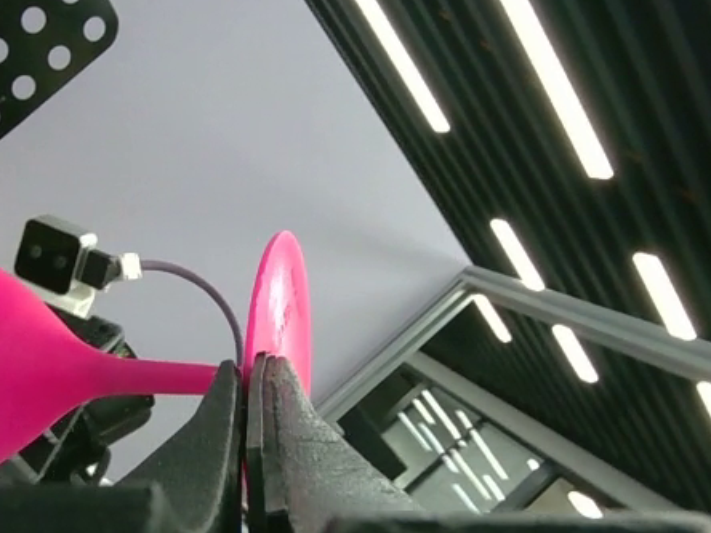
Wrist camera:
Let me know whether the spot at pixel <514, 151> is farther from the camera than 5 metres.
no
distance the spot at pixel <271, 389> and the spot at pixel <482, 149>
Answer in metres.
3.18 metres
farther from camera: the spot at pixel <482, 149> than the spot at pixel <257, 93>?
yes
